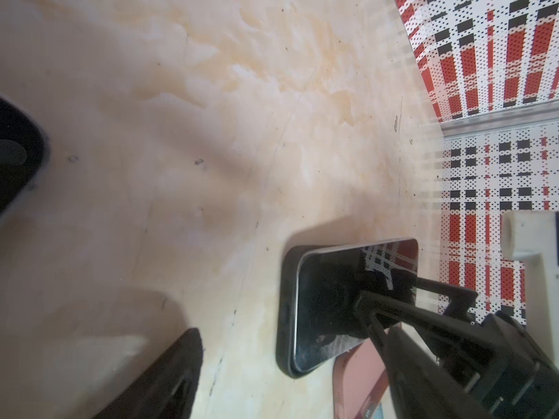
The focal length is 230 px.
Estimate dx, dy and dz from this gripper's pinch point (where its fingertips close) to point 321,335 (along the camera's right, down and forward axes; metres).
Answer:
(0.023, 0.027, 0.060)

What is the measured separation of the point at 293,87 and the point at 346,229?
11.5 centimetres

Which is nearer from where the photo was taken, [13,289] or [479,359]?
[13,289]

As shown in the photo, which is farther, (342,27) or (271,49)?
(342,27)

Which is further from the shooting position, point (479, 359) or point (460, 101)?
point (460, 101)

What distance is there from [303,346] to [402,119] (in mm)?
310

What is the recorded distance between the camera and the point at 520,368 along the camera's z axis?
4.19 inches

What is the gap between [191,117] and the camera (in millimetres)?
103

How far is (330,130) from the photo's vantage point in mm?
184

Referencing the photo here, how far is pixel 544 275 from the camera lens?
5.26 inches

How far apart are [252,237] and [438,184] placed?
0.575m

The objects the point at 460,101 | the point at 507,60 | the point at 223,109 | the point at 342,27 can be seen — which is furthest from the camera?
the point at 460,101

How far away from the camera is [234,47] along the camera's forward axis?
119 mm

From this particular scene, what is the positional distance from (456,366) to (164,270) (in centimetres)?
15.6

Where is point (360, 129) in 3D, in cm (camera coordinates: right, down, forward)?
(7.9, -7.3, 22.3)

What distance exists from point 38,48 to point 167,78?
3.5 centimetres

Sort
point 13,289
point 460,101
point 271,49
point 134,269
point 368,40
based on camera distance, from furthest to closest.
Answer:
point 460,101 → point 368,40 → point 271,49 → point 134,269 → point 13,289

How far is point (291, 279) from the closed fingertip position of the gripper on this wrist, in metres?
0.047

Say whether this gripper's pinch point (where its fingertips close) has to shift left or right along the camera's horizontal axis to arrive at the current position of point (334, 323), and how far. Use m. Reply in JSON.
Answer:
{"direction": "right", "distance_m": 0.033}

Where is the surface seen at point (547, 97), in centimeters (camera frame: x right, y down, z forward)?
(58.8, -22.9, 47.7)

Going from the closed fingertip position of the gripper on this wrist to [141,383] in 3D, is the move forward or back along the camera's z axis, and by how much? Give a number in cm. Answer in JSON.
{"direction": "back", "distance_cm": 2.5}

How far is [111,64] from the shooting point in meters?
0.084

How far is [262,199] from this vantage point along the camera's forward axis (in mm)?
132

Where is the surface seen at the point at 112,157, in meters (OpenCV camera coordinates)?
(-0.057, -0.017, 0.084)

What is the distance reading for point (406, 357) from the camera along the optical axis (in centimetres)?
7.3

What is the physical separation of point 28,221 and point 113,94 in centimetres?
4.4

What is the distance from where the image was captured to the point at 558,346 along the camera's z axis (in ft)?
0.431
